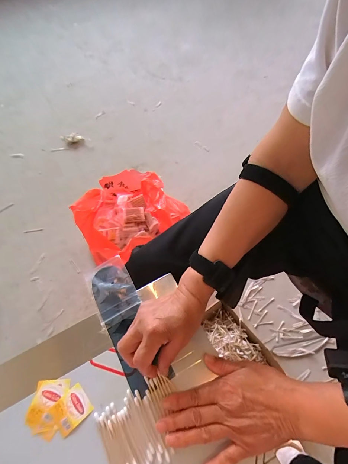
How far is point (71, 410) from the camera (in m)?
0.30
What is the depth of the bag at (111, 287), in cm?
38.5
